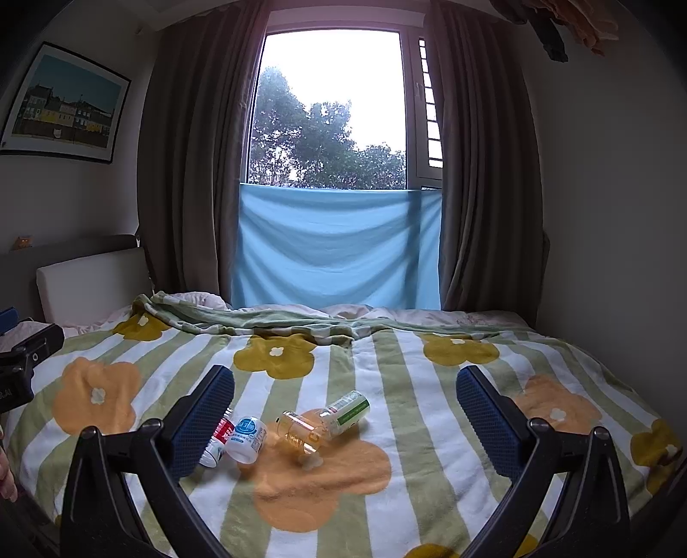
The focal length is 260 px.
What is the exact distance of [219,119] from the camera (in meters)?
0.949

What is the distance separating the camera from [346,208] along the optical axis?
127.6 cm

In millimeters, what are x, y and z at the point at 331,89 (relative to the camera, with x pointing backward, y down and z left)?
(-1148, -1132, 68)

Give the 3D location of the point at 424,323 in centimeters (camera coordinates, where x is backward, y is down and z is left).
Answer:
(-102.6, 12.1, -32.5)

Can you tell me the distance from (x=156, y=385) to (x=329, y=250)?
99.6 centimetres

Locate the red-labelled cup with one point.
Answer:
[219,438]

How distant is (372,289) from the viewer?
136.0 cm

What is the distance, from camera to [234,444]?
0.368 meters

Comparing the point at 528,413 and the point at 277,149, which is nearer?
the point at 528,413

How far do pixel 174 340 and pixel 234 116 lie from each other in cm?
102.4

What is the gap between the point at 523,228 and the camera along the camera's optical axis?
109.4cm

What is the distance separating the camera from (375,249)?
1.320m

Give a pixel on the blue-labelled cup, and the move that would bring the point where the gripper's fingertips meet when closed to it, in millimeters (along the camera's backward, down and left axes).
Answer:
[248,436], offset (-258, 211, 166)

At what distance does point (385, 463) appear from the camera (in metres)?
0.393

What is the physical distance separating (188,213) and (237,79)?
0.730m

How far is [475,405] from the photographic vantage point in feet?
0.307

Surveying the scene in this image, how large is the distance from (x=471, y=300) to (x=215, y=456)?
4.022ft

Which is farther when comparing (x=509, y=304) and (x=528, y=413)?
(x=509, y=304)

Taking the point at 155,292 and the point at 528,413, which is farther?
the point at 155,292
